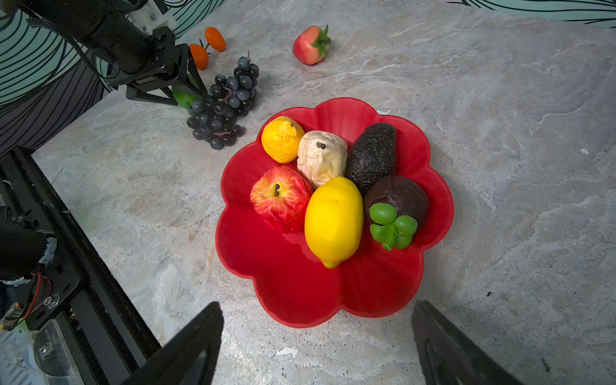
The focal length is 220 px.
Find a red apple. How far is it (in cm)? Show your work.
Position in the image: (281, 193)
Edges: (265, 220), (305, 179)
Apparent size = √((305 − 265)² + (220 − 179)²) = 57 px
Actual size ≈ 5.9 cm
Depth = focal length × actual size ÷ apparent size = 220 × 5.9 ÷ 57 = 22.8 cm
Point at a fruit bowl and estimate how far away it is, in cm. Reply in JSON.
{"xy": [371, 286], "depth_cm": 20.8}
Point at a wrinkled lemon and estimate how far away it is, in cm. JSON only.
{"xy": [283, 132], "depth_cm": 26.0}
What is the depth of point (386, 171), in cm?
23.8
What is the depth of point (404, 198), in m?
0.20
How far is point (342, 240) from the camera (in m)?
0.21
